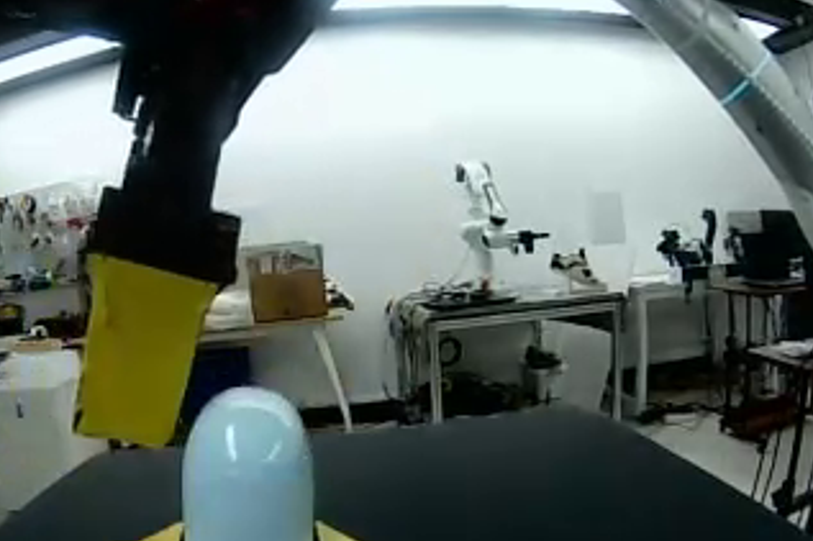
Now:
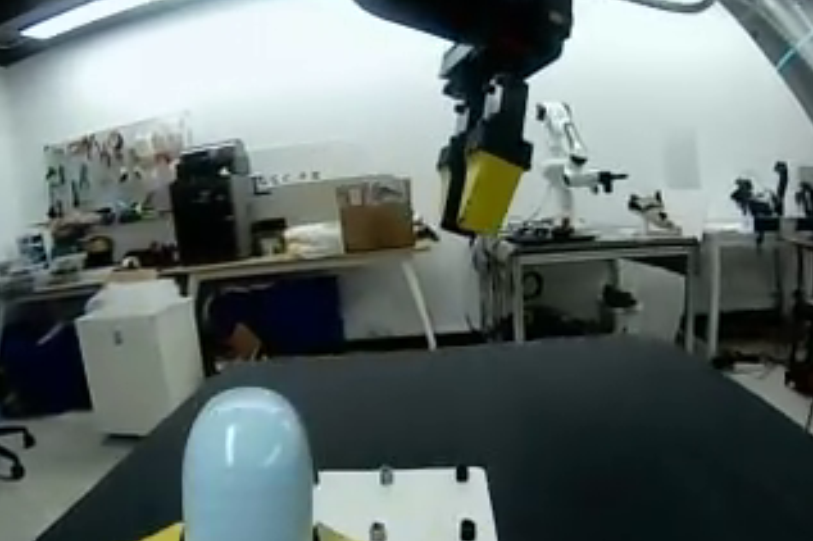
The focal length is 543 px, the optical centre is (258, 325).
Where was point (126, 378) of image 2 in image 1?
[28, 453]
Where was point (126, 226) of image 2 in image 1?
[36, 294]
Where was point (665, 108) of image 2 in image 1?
[588, 165]
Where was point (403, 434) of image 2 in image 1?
out of view
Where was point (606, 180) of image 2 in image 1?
[527, 240]
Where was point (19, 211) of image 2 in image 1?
out of view
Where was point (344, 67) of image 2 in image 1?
[260, 132]
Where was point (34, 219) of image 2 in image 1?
out of view
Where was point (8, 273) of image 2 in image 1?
out of view
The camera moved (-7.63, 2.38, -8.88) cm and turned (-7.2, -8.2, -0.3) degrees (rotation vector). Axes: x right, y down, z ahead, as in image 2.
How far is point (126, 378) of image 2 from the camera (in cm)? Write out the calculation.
In image 1: (28, 453)
Lens distortion: too large to triangulate
Depth by eye: about 242.0 cm
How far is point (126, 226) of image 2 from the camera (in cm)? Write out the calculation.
In image 1: (36, 294)
Lens distortion: too large to triangulate
Depth by eye: about 355.3 cm
